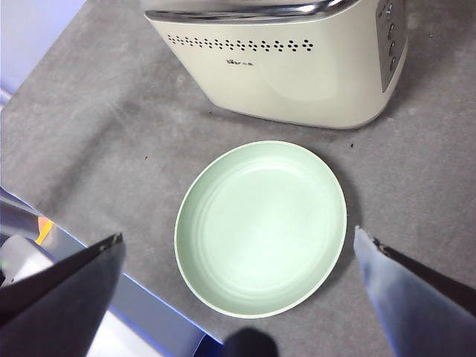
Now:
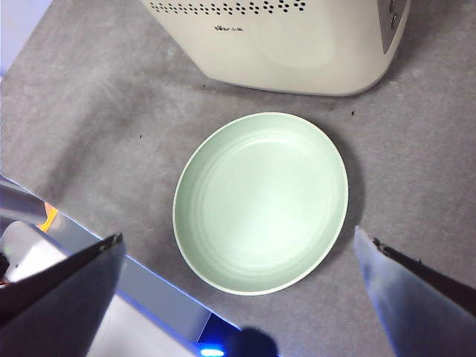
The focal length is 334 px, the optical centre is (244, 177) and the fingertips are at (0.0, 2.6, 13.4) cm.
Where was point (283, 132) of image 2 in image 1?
[285, 160]
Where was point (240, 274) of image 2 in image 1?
[238, 297]
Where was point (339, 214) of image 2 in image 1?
[337, 241]
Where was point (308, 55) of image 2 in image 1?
[312, 90]
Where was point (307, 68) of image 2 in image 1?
[311, 102]
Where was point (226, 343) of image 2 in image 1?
out of view
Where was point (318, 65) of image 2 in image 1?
[321, 100]
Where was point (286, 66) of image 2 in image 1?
[291, 99]
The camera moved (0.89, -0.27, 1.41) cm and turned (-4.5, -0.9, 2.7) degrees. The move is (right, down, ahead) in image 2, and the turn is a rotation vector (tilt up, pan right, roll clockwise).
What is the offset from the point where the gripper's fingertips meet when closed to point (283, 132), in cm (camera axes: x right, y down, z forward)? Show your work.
Same point in image 1: (285, 160)
Lens distortion: small
Corrected for the turn = (285, 160) rotated by (4.5, 0.9, -2.7) degrees = (289, 131)
Shift in x = 289 - 283 = 6 px, too small to triangulate
Depth ≈ 38.5 cm
Right of the camera = (x - centre x) · depth / focal length = (283 - 244) · 38.5 / 334 = 4.5 cm
Down from the camera = (y - centre y) · depth / focal length = (132 - 177) · 38.5 / 334 = -5.2 cm
Offset = (right, down, depth) - fingertips = (4.5, -5.2, 38.5) - (0.0, 2.6, 13.4) = (4.5, -7.8, 25.1) cm
Between the fingers? no
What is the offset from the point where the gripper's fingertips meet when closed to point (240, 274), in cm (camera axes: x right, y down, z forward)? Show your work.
Same point in image 1: (238, 297)
Lens distortion: small
Corrected for the turn = (238, 297) rotated by (4.5, 0.9, -2.7) degrees = (248, 268)
Shift in x = 248 - 240 = 8 px, too small to triangulate
Depth ≈ 35.1 cm
Right of the camera = (x - centre x) · depth / focal length = (240 - 244) · 35.1 / 334 = -0.4 cm
Down from the camera = (y - centre y) · depth / focal length = (274 - 177) · 35.1 / 334 = 10.2 cm
Offset = (right, down, depth) - fingertips = (-0.4, 10.2, 35.1) - (0.0, 2.6, 13.4) = (-0.4, 7.6, 21.7) cm
Between the fingers? no
